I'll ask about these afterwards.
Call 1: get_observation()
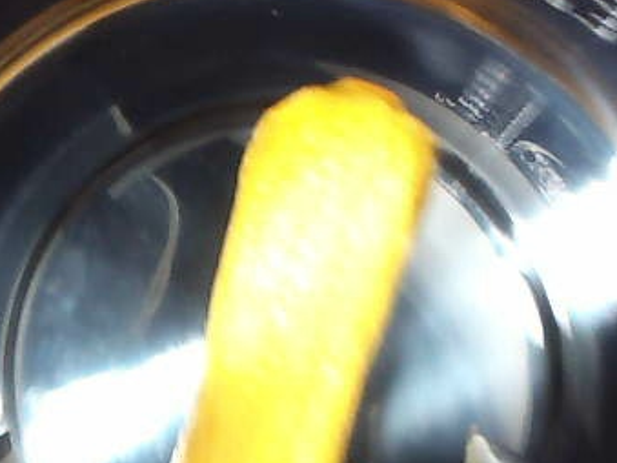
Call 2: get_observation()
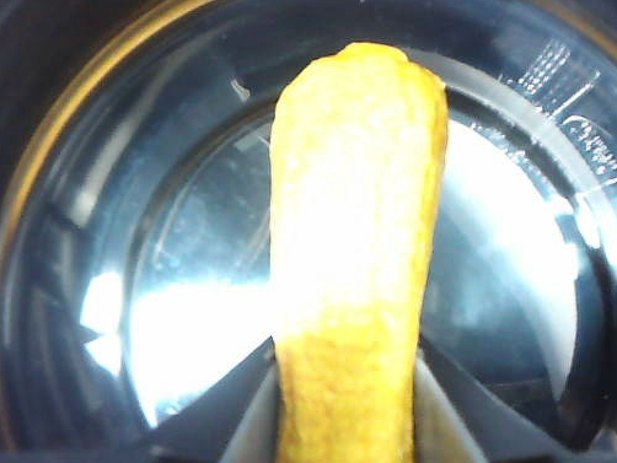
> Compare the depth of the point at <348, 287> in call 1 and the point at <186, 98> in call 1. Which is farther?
point at <186, 98> in call 1
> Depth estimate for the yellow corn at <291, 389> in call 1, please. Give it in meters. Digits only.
0.149
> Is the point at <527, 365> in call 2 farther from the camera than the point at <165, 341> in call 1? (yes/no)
no
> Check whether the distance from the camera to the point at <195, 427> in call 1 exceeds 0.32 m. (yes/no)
no
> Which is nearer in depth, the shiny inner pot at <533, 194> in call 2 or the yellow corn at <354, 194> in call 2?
yellow corn
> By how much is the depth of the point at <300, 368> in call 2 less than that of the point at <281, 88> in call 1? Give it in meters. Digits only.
0.092
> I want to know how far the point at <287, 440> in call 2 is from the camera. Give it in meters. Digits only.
0.114
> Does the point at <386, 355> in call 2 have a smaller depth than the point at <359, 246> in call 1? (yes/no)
yes
